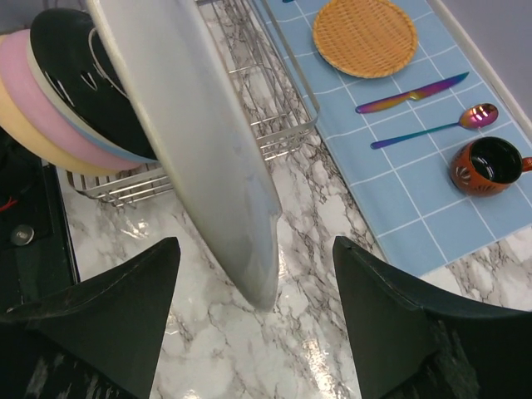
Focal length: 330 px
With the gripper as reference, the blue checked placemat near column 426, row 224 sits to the right.
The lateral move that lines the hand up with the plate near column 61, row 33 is 0.213 m to the left.
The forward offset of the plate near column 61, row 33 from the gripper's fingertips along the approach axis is 0.280 m.
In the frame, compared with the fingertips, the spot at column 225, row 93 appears higher.
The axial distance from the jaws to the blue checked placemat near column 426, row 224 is 0.194 m.
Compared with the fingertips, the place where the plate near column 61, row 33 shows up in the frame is higher.
